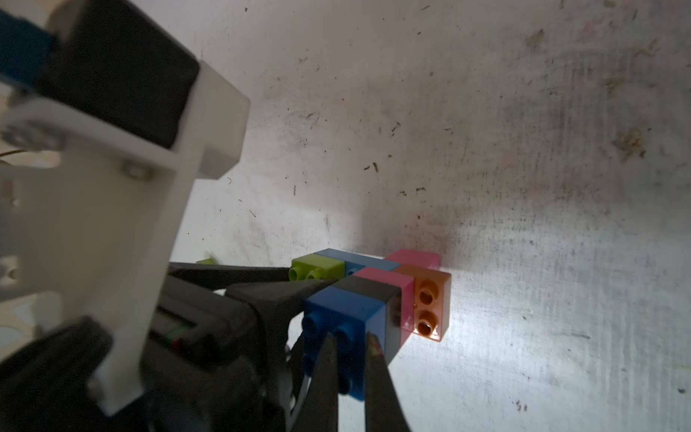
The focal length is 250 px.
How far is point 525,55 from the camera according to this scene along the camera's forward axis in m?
0.16

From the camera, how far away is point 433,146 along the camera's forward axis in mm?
189

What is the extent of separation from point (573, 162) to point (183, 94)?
0.664 feet

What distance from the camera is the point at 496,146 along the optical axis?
0.17m

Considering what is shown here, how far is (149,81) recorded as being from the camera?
76mm

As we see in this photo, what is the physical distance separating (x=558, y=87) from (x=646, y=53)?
0.127ft

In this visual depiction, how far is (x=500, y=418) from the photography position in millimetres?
176

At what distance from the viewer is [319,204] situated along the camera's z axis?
0.25 m

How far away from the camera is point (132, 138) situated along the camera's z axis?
7.3cm

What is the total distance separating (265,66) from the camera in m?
0.28

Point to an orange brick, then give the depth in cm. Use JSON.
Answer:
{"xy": [429, 302], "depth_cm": 14.1}

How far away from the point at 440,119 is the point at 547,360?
16.8cm

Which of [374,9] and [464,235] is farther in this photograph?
[374,9]

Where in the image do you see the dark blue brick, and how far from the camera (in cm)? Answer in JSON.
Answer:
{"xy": [337, 310], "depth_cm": 9.8}

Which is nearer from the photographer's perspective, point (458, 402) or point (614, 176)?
point (614, 176)

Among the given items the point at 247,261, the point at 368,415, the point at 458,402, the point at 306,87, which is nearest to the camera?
the point at 368,415

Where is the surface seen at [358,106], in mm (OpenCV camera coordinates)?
(12, -91, 221)

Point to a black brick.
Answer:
(371, 292)

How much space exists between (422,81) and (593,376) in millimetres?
212

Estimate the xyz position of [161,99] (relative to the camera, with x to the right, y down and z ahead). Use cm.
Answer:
(-5.8, -3.4, 7.9)
